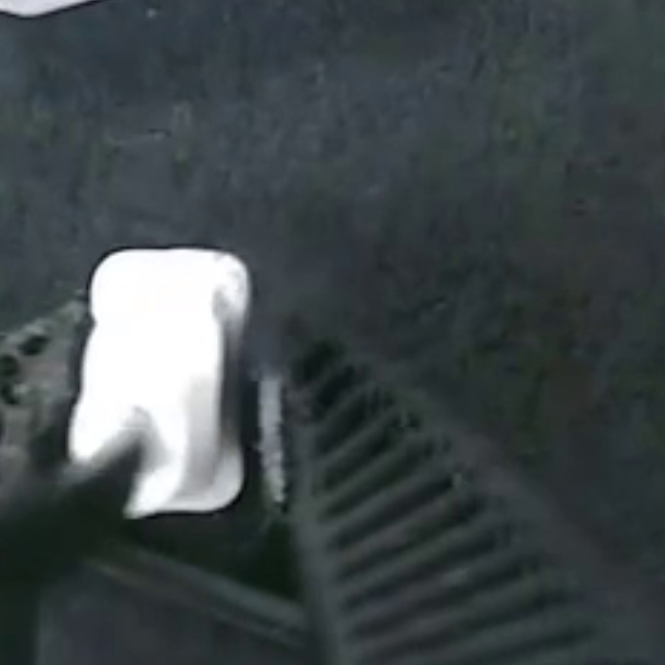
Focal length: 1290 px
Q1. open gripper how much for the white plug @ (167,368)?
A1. 1.6 centimetres

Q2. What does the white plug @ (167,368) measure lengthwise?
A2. 2.5 centimetres

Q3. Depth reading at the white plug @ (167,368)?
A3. 12.3 centimetres

